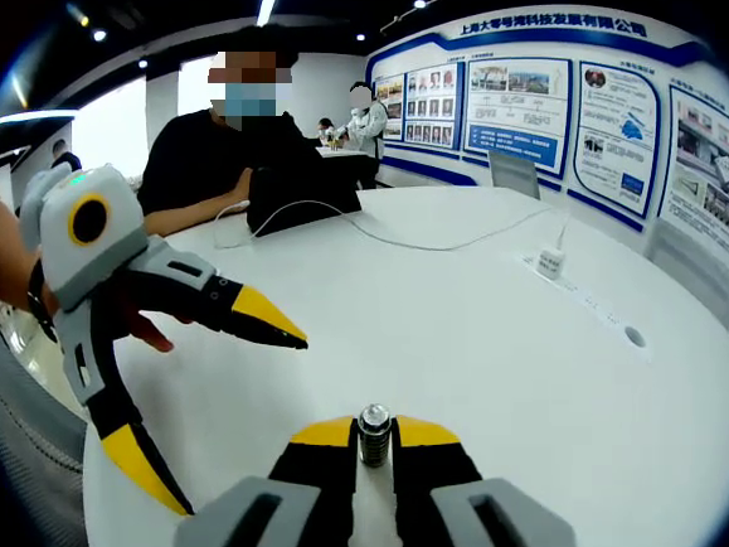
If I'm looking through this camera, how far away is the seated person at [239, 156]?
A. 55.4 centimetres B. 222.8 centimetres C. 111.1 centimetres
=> A. 55.4 centimetres
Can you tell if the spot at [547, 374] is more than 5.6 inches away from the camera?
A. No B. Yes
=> B. Yes
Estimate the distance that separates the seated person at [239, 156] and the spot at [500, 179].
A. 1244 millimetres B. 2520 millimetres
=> A. 1244 millimetres
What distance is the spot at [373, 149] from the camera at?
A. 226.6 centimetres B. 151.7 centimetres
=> A. 226.6 centimetres
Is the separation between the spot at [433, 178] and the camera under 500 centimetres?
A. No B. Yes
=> B. Yes
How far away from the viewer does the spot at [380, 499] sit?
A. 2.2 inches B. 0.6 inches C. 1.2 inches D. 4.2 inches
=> D. 4.2 inches
